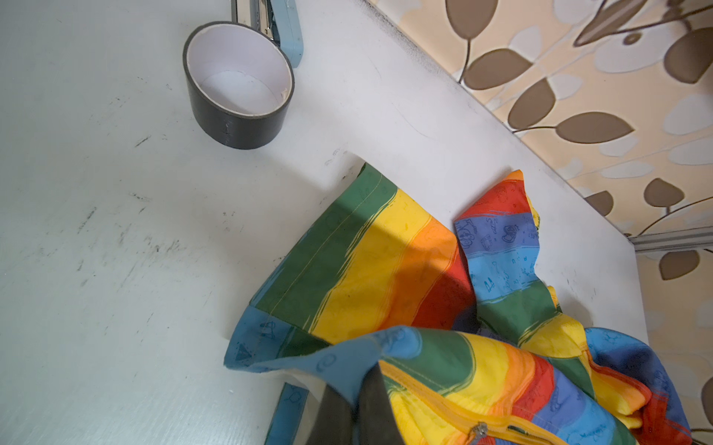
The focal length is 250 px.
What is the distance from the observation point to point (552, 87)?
432 mm

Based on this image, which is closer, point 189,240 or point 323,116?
point 189,240

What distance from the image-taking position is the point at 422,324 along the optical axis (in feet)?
0.93

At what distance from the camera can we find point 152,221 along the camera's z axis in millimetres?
197

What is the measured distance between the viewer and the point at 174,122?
0.22 m

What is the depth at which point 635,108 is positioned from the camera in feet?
1.38

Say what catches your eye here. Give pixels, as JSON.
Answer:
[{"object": "zip", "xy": [424, 397]}]

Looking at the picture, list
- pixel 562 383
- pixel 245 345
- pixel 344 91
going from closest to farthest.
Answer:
pixel 245 345 → pixel 562 383 → pixel 344 91

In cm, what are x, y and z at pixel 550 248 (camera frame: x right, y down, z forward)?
(35.9, 4.4, 45.9)

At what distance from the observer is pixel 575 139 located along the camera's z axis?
49.6 centimetres

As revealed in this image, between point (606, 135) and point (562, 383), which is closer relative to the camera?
point (562, 383)

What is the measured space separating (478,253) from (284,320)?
264mm

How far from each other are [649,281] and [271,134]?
37.38 inches

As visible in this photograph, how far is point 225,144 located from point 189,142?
1.15 inches

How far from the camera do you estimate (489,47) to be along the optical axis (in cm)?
41.1

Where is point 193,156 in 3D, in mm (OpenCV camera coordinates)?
(-146, -55, 221)

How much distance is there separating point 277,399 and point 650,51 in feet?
2.06

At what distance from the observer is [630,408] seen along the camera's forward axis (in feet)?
0.95
